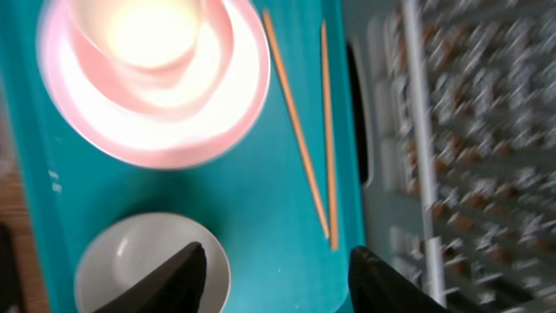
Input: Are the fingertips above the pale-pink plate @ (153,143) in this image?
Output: No.
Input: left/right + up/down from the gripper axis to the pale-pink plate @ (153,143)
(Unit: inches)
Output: Left 4.5 in and down 1.2 in.
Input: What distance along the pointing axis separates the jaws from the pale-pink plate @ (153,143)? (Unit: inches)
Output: 6.5 in.
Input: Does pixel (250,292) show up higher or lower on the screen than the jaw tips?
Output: Lower.
